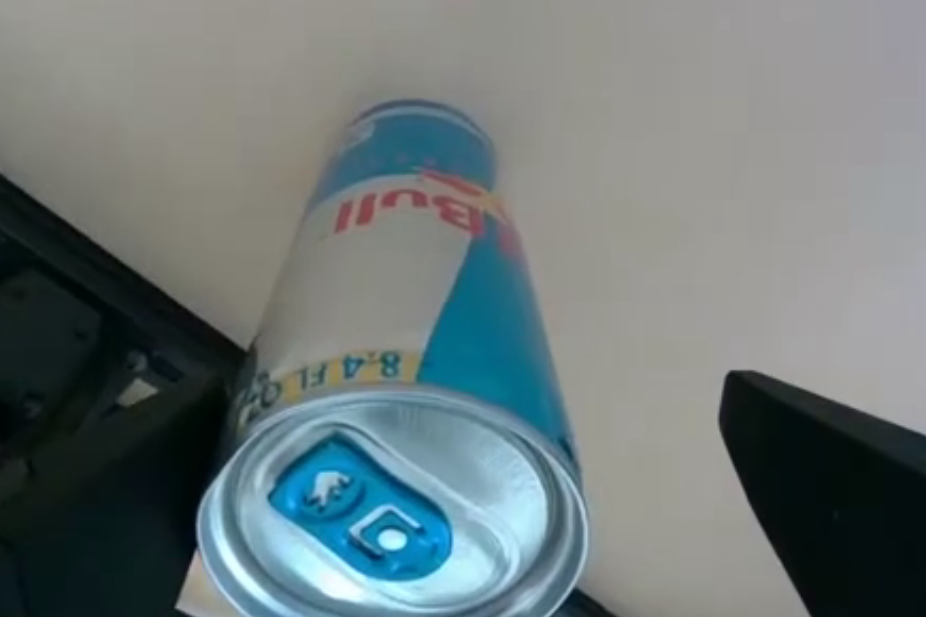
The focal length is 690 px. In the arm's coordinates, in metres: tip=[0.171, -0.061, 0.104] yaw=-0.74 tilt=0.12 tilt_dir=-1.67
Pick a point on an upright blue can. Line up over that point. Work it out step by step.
Upright blue can: at (405, 449)
Spot straight below the gripper: (476, 404)
Error right in the image ≈ -0.012 m
Error up in the image ≈ 0.001 m
Image right, in the arm's axes = (cos(yaw), sin(yaw)) = (cos(-0.74), sin(-0.74)) = (0.738, -0.674)
Image up, in the arm's axes = (-sin(yaw), cos(yaw)) = (0.674, 0.738)
Move = error right × image right + error up × image up = -0.012 × (0.738, -0.674) + 0.001 × (0.674, 0.738) = (-0.008, 0.009) m
Target = tip + move = (0.171, -0.061) + (-0.008, 0.009) = (0.163, -0.052) m
Distance to move = √((-0.008)² + 0.009²) = 0.012 m
Lined up before the move (within 0.02 m)? 0.012 < 0.02, so yes
